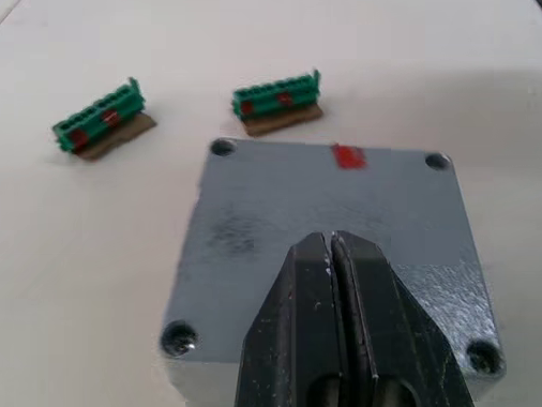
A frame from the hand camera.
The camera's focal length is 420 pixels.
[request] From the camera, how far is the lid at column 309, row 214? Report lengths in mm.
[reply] 116 mm from the camera.
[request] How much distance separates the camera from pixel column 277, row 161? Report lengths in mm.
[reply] I'd estimate 129 mm.
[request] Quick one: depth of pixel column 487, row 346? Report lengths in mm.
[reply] The depth is 89 mm.
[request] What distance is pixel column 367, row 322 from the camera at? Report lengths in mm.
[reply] Maybe 63 mm.
